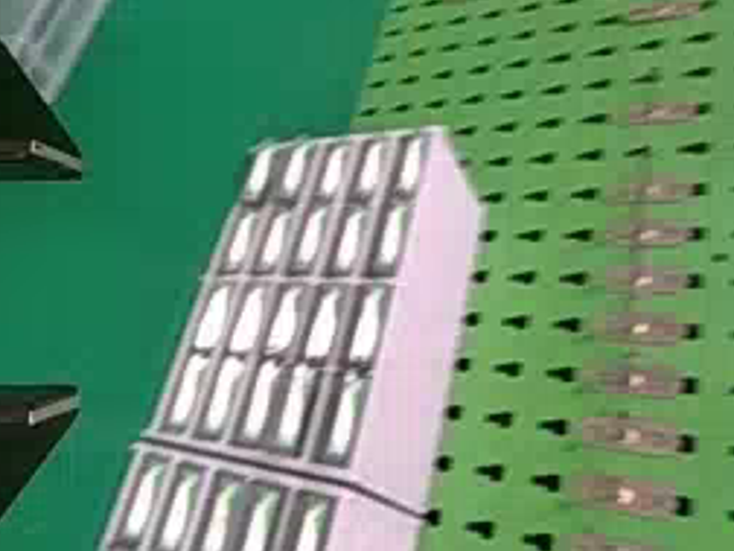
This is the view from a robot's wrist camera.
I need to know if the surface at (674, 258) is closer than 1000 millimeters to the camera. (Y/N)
Y
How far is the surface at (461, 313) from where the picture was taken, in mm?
649
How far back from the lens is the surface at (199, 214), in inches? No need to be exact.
25
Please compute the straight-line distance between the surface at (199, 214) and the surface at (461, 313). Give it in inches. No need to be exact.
11
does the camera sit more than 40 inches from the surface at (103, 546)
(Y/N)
N
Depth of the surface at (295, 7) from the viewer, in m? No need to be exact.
0.76
